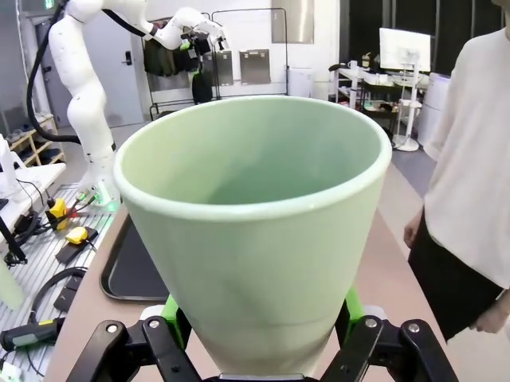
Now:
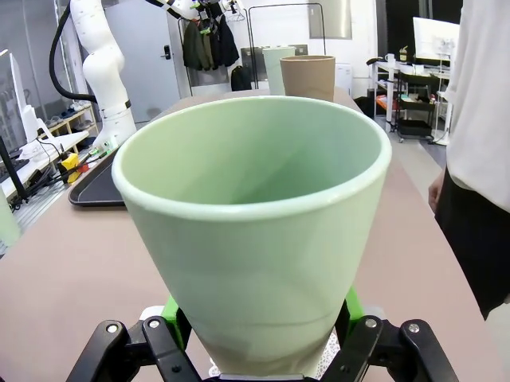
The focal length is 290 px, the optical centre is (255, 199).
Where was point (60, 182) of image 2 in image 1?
[50, 230]
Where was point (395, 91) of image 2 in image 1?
[358, 99]
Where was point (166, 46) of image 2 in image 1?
[128, 52]
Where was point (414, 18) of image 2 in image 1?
[381, 29]
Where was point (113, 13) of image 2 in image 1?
hidden
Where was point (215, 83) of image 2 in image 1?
[175, 88]
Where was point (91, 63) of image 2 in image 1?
[76, 107]
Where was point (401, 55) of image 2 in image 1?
[363, 61]
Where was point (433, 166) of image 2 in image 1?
[396, 174]
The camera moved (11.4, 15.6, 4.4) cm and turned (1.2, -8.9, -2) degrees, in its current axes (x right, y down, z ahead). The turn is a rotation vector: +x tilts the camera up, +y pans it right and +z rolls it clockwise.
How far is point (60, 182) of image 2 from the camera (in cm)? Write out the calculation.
Match in image 1: (50, 230)
Lens distortion: too large to triangulate
Estimated depth: about 86.6 cm
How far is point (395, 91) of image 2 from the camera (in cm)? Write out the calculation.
Match in image 1: (358, 99)
Lens distortion: too large to triangulate
Estimated depth: about 262.3 cm
